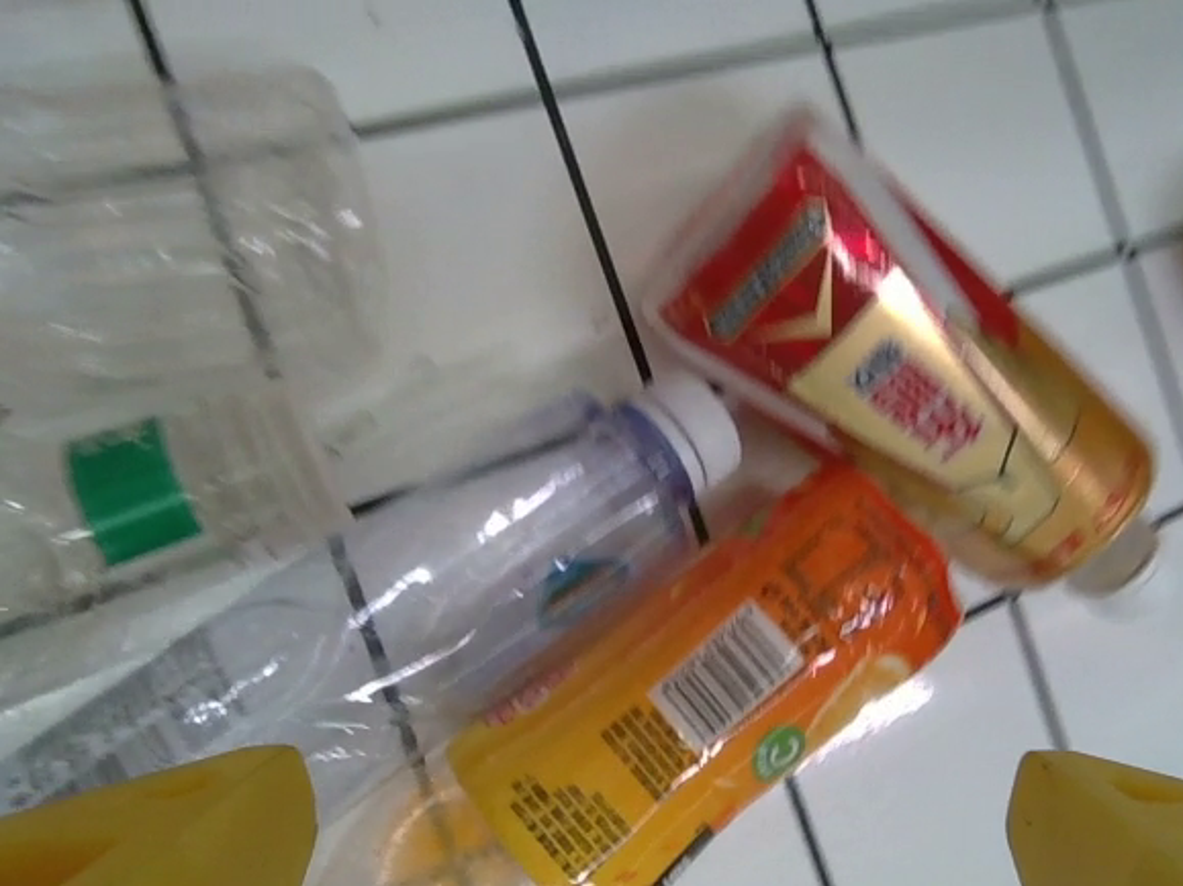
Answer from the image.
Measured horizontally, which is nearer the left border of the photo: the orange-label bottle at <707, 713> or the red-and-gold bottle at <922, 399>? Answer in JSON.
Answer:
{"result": "the orange-label bottle"}
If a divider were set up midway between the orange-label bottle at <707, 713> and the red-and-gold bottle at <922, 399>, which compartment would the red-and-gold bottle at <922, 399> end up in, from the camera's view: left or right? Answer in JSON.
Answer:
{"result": "right"}
